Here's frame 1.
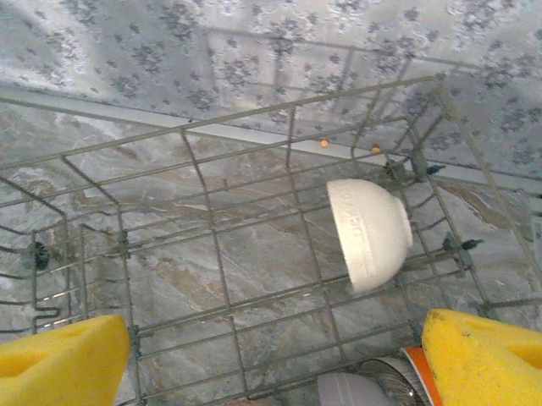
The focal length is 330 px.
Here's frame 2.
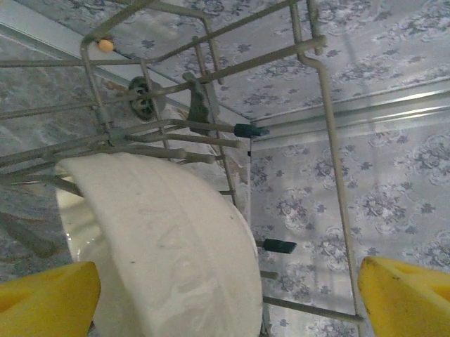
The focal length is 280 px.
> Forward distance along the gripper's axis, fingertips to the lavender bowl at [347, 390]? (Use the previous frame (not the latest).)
I'd say 110 mm.
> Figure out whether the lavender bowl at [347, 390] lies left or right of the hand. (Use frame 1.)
Right!
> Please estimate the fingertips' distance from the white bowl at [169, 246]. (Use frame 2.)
29 mm.
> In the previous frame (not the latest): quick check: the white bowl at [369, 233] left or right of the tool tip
Easy: right.
